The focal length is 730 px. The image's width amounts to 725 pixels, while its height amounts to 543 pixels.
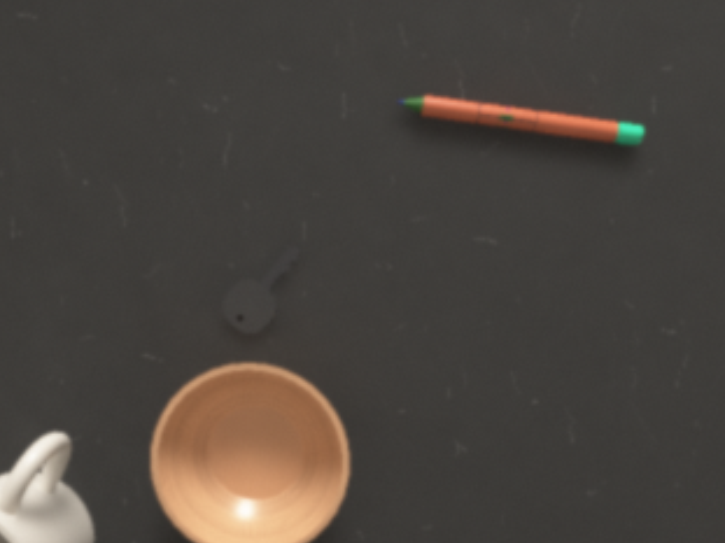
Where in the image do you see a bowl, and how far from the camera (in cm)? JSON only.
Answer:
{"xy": [250, 462], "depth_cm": 37.7}

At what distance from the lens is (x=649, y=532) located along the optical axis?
1.269ft

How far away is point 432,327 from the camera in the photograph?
392 millimetres

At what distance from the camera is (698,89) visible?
408 millimetres

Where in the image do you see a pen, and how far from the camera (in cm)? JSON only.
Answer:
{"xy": [525, 120], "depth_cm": 39.5}

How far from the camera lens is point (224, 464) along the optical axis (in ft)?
1.236

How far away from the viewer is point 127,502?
1.235 feet
